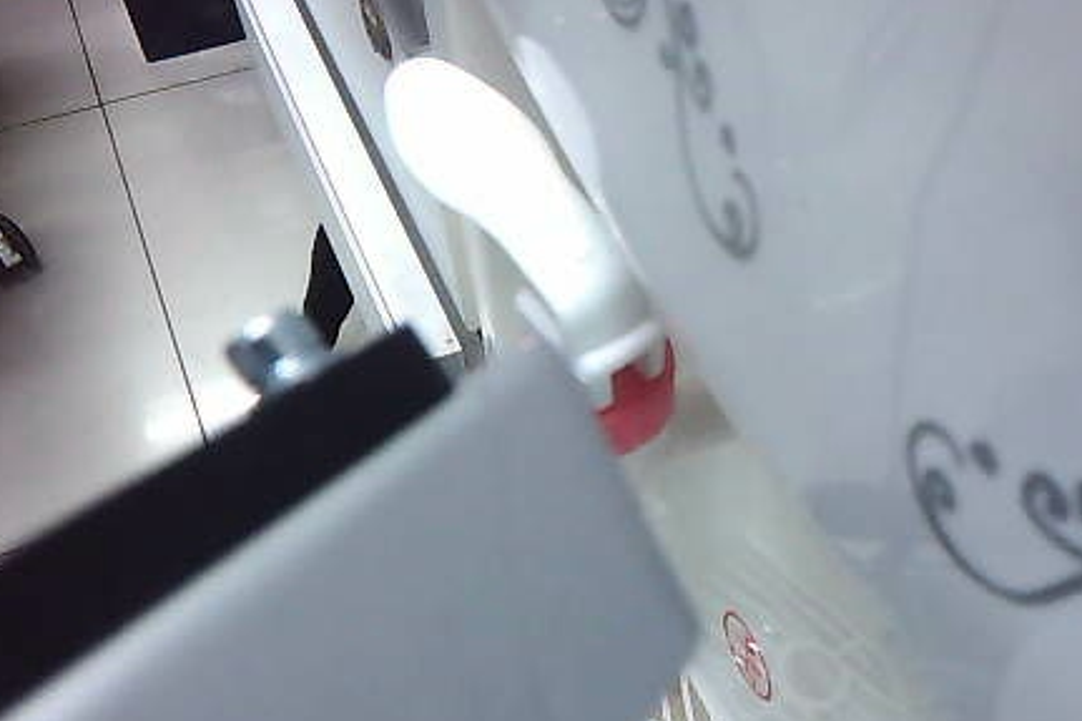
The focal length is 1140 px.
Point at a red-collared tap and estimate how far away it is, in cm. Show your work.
Position in the image: (628, 395)
Edge pixels: (408, 60), (669, 414)
Size in pixels = sqrt((669 - 408)**2 + (414 - 60)**2) = 440 px
Real size ~ 6.5 cm
Depth = focal length * real size / size in pixels = 1140 * 6.5 / 440 = 16.8 cm
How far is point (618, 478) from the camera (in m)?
0.071
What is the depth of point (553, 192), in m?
0.161
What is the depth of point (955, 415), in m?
0.083
